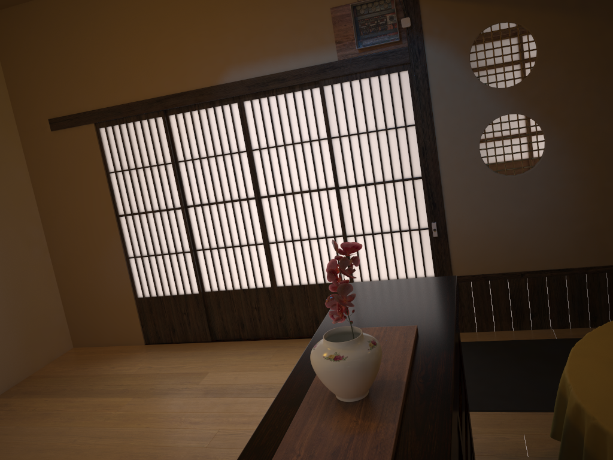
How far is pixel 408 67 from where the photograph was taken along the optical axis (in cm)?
369

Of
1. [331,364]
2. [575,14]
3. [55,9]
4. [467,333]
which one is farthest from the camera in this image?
[55,9]

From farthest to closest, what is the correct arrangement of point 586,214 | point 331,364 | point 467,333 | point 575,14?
point 467,333
point 586,214
point 575,14
point 331,364

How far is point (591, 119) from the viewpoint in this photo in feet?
11.3

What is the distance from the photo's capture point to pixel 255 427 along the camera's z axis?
3.15 m

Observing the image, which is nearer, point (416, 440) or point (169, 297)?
point (416, 440)

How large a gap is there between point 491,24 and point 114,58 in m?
2.88

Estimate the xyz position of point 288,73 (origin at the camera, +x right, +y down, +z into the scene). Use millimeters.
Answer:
(-135, -1037, 3914)

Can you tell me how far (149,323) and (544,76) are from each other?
3735 mm

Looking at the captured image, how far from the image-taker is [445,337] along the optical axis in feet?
5.58

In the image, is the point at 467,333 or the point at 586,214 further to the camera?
the point at 467,333

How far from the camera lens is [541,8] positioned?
11.1 ft

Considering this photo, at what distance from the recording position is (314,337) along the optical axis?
1873 millimetres

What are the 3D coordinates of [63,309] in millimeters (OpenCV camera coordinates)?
(-2277, 894, 4978)

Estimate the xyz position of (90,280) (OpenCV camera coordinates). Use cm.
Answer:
(-196, 59, 482)

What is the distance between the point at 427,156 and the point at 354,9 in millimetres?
1143

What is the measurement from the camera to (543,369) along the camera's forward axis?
3.25 metres

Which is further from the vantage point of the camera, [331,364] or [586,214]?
[586,214]

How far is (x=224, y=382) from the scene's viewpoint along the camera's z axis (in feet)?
12.5

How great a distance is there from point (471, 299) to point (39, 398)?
11.0 ft

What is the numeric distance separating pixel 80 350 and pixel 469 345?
3.48 m

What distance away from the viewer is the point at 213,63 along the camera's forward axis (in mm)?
4064

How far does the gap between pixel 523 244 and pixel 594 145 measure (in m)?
0.79
